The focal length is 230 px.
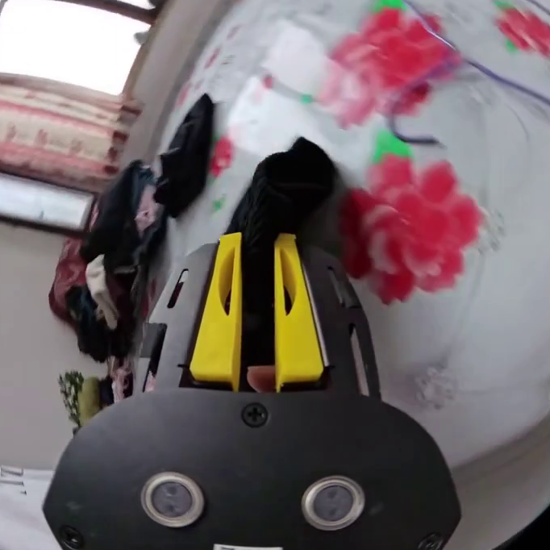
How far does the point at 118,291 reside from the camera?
79.4 cm

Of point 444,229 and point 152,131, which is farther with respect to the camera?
point 152,131

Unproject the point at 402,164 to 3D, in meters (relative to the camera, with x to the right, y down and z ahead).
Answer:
(0.115, -0.091, 0.166)

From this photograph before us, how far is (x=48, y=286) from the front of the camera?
138.0cm

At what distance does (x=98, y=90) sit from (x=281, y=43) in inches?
58.87

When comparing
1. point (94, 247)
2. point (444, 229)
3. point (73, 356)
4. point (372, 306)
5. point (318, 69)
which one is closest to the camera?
point (444, 229)

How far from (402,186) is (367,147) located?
0.191 ft

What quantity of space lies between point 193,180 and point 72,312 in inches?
35.32

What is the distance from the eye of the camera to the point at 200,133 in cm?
47.7

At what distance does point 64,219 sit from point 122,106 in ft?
3.768

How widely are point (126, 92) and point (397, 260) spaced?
1.832 m

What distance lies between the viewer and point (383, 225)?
0.596ft

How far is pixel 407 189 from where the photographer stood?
0.540 ft

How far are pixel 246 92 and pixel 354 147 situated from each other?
367 millimetres

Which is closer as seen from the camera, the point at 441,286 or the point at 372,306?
the point at 441,286

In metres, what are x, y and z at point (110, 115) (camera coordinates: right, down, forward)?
(-1.136, -1.083, 1.044)

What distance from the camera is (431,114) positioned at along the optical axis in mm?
140

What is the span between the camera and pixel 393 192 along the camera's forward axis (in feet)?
0.574

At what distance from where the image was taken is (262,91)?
347 millimetres

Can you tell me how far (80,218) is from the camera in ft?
4.937

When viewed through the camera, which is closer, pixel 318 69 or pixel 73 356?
pixel 318 69

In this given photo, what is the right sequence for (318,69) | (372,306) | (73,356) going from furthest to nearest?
(73,356) → (318,69) → (372,306)

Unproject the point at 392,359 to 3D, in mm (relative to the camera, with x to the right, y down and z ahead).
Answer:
(94, 69, 165)
